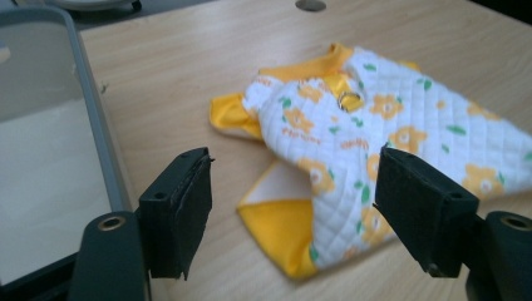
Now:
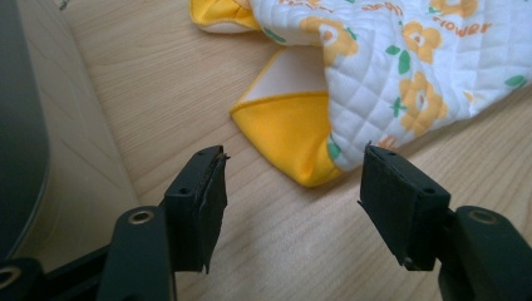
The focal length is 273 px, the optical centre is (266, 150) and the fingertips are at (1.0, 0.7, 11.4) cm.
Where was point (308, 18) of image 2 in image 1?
[302, 159]
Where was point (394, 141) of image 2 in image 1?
[356, 249]
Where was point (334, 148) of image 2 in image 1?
[314, 253]
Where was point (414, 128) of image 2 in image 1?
[370, 241]
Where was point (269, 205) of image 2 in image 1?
[262, 290]
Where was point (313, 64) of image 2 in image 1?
[301, 179]
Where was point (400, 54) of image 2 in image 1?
[363, 188]
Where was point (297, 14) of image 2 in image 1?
[295, 151]
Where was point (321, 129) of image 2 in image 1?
[306, 232]
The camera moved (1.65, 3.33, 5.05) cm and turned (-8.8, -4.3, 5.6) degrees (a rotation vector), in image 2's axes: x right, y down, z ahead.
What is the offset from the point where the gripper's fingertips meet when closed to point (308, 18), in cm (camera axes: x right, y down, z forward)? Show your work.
Same point in image 1: (302, 159)
Lens distortion: small
With the camera's turn undone = (302, 159) rotated by (8.8, 4.3, -5.6) degrees = (322, 112)
Shift in y = 112 - 18 = 94 px
Pixels from centre = 112 - 150 = -38 px
Depth = (focal length * move down - pixels from centre * move ahead) / shift = (273 * 3.33 - (-38) * 5.05) / 94 = (909.09 - (-191.9)) / 94 = 1100.99 / 94 = 11.7 cm
Right of the camera = (x - centre x) * depth / focal length = (308 - 266) * 11.7 / 273 = 1.8 cm
Down from the camera = (y - centre y) * depth / focal length = (18 - 150) * 11.7 / 273 = -5.7 cm
Offset = (right, down, depth) - fingertips = (1.8, -5.7, 11.7) - (1.0, 0.7, 11.4) = (0.8, -6.4, 0.3) cm
Would closing now pinch that exact spot? no
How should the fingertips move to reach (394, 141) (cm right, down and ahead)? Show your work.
Same point in image 1: (356, 249)
Lens distortion: small
With the camera's turn undone = (356, 249) rotated by (8.8, 4.3, -5.6) degrees = (382, 196)
Shift in y = 196 - 141 = 55 px
Pixels from centre = 196 - 150 = 46 px
Depth = (focal length * move down - pixels from centre * move ahead) / shift = (273 * 3.33 - 46 * 5.05) / 55 = (909.09 - 232.3) / 55 = 676.79 / 55 = 12.3 cm
Right of the camera = (x - centre x) * depth / focal length = (394 - 266) * 12.3 / 273 = 5.8 cm
Down from the camera = (y - centre y) * depth / focal length = (141 - 150) * 12.3 / 273 = -0.4 cm
Offset = (right, down, depth) - fingertips = (5.8, -0.4, 12.3) - (1.0, 0.7, 11.4) = (4.8, -1.1, 0.9) cm
Would closing now pinch that exact spot? maybe
